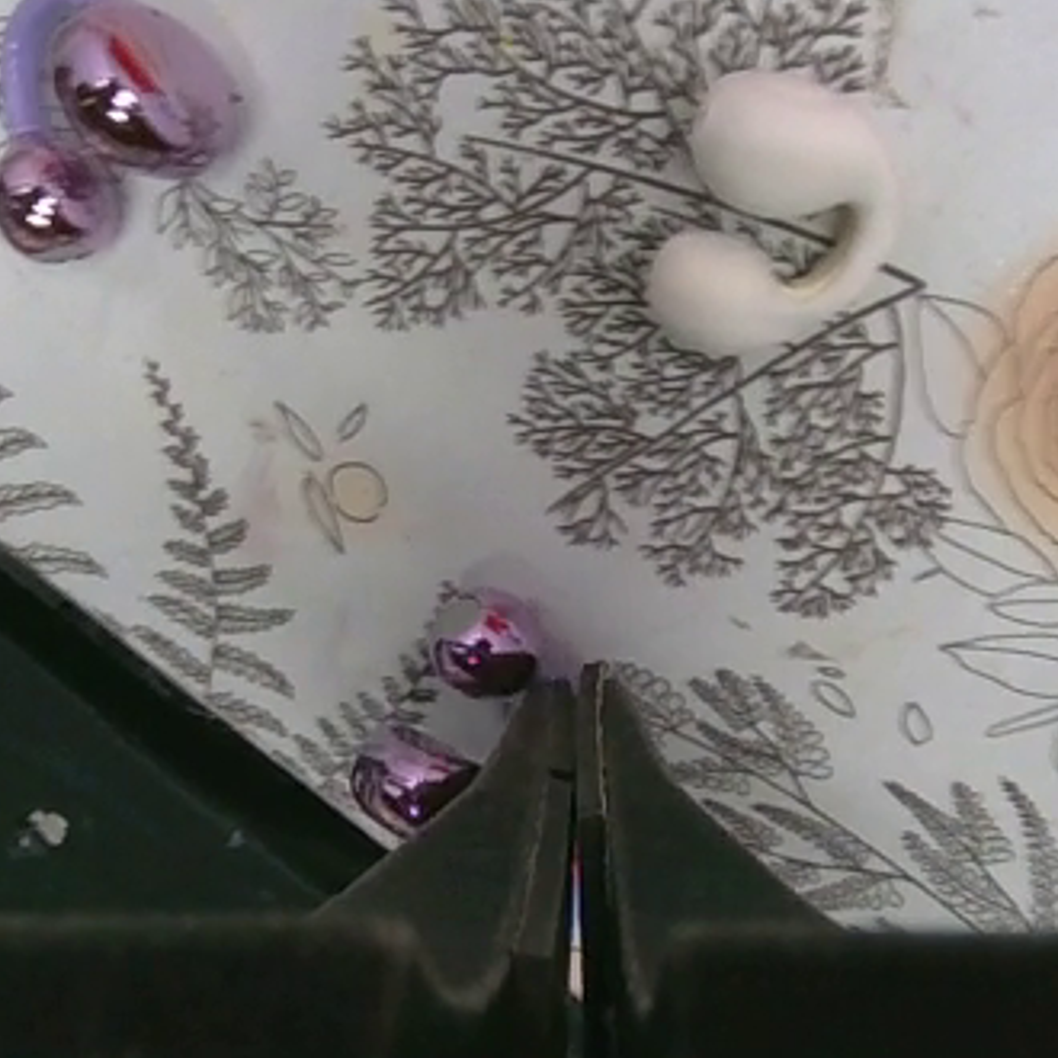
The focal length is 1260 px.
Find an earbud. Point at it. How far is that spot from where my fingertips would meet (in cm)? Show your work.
Where the fingertips would meet: at (579, 711), depth ≈ 14.9 cm
Earbud: at (787, 149), depth ≈ 11.5 cm
Forward = object depth − fingertip depth = 11.5 − 14.9 = -3.4 cm
Right of the fingertips ≈ 1.9 cm
Down from the fingertips ≈ -5.6 cm
Straight-line distance = √(forward² + right² + down²) = √((-3.4)² + 1.9² + (-5.6)²) = 6.8 cm
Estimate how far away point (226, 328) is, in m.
0.144
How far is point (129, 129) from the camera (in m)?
0.122
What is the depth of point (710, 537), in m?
0.145
